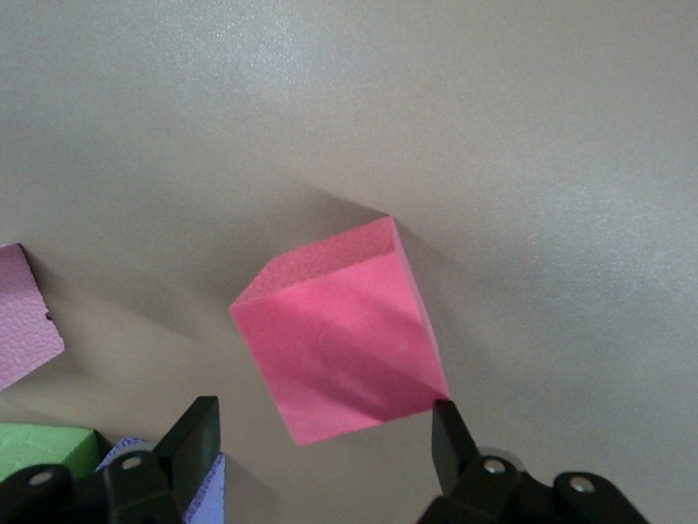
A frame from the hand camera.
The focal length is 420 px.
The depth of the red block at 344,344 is 14.3cm.
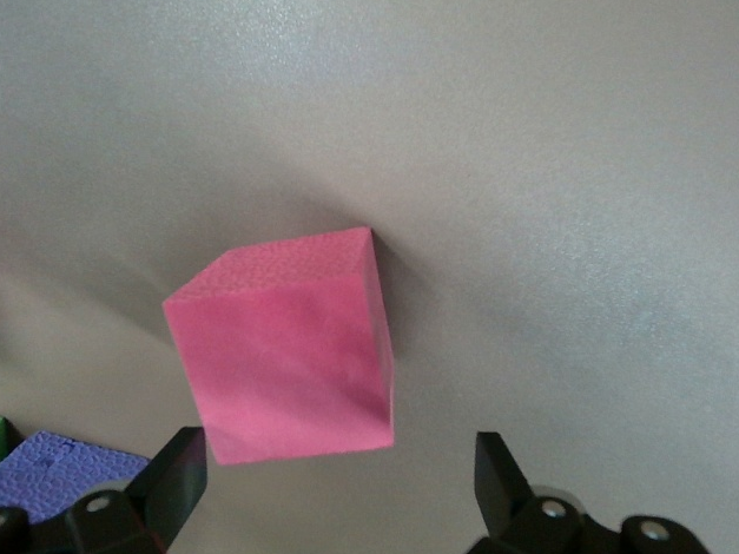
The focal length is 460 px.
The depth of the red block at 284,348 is 13.7cm.
